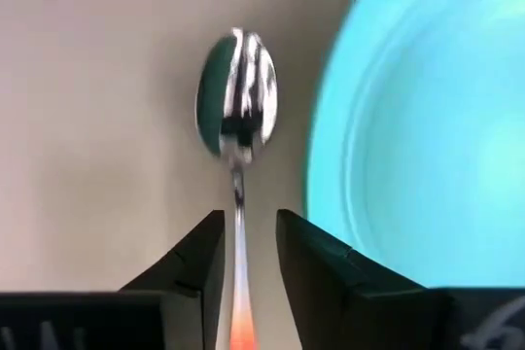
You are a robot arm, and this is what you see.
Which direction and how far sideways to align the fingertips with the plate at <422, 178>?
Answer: right 8.3 cm
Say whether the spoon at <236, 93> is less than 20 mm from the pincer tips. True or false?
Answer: false
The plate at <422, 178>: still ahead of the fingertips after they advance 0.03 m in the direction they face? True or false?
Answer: true
